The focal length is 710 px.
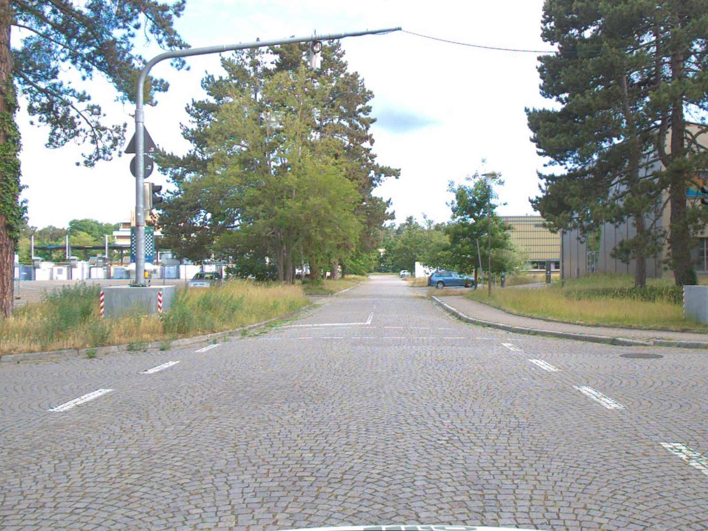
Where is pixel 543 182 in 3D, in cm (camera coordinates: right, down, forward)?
(933, -389, 3486)

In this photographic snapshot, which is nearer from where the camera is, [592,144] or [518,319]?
[518,319]

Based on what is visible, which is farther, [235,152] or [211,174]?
[211,174]

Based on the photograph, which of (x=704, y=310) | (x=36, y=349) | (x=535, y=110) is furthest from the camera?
(x=535, y=110)

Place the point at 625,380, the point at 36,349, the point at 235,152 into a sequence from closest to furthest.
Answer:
the point at 625,380 < the point at 36,349 < the point at 235,152

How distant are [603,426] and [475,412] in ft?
4.32

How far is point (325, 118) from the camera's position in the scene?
58.9m

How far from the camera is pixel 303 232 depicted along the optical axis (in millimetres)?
48527

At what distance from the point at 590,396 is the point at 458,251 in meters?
34.2

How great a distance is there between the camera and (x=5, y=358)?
12697 millimetres

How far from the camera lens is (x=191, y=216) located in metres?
52.8

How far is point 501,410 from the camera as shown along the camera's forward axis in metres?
7.41

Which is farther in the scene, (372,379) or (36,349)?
(36,349)

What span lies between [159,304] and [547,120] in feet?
79.3

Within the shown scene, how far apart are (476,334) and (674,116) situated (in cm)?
2089

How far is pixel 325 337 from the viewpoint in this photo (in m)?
16.2

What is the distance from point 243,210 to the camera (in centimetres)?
5374

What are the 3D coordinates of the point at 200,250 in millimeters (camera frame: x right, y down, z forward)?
(-11439, -1042, 53906)

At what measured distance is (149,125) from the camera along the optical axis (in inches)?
708

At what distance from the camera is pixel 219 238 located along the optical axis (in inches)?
2069

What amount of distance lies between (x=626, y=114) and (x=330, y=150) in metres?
24.2

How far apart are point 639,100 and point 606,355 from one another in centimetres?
2099

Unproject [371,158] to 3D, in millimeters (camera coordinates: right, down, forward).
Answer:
(1430, -8622, 60179)
